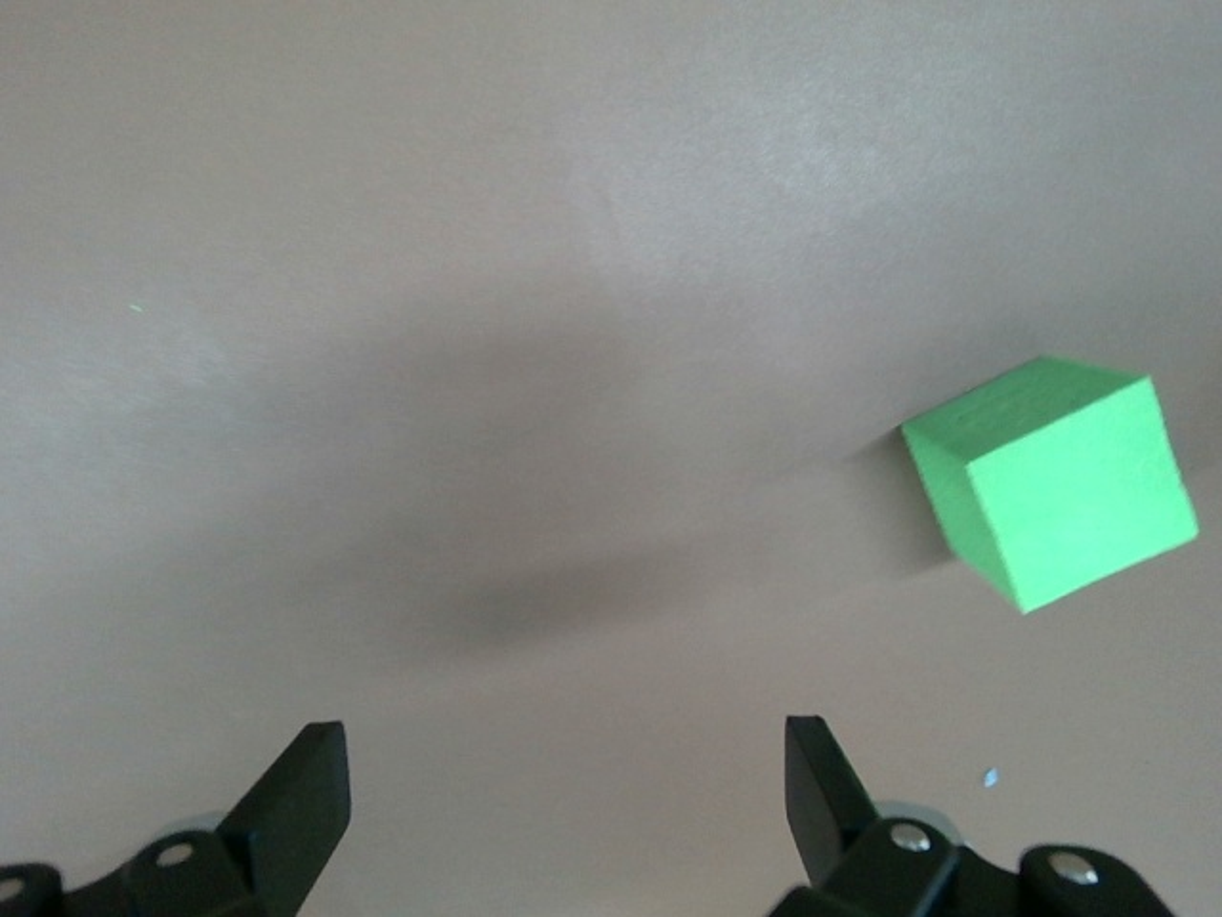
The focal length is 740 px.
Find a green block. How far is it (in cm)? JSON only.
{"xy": [1051, 472], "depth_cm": 23.8}
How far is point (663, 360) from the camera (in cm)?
28.5
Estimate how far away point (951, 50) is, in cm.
25.6
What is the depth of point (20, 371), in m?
0.29
